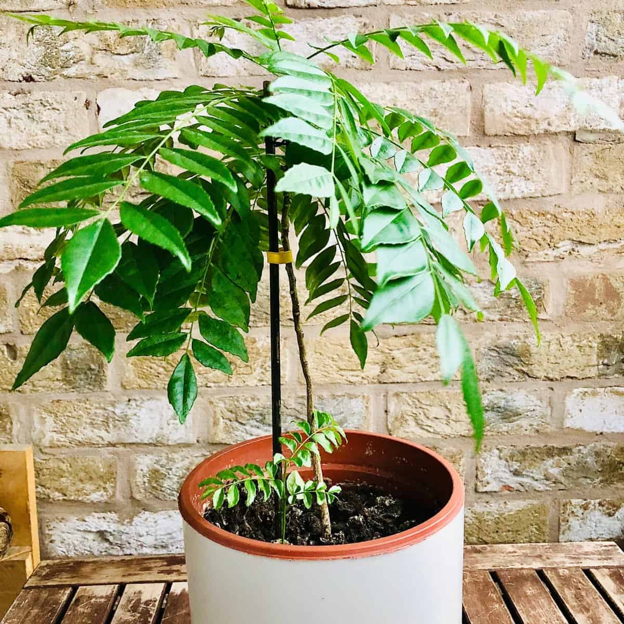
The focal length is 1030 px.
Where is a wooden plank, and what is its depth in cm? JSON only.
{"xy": [109, 571], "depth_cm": 127.6}
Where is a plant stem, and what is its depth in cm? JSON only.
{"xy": [303, 358], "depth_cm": 99.8}
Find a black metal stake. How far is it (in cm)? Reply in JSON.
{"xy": [273, 306], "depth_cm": 94.7}
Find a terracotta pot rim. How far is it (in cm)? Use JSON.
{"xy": [325, 549], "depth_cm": 87.5}
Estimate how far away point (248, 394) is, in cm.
142.2
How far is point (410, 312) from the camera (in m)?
0.701
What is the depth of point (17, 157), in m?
1.358
